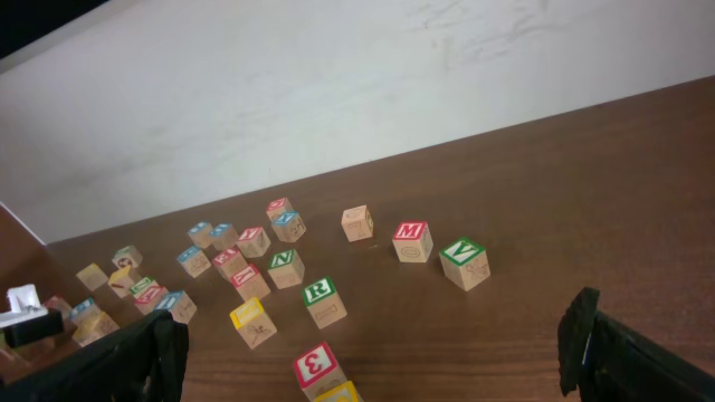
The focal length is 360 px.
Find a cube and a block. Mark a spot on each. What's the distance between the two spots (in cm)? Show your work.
Cube: pixel (254, 325), depth ≈ 34.9 cm
Block: pixel (465, 264), depth ≈ 30.8 cm
Gap in the image plane ≈ 20.2 cm
Depth gap = 34.9 - 30.8 = 4.1 cm
Total distance = √(gap in the image plane² + depth gap²) = √(20.2² + 4.1²) = 20.6 cm
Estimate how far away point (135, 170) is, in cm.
74.8
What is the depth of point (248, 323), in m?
0.35
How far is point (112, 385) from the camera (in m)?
0.07
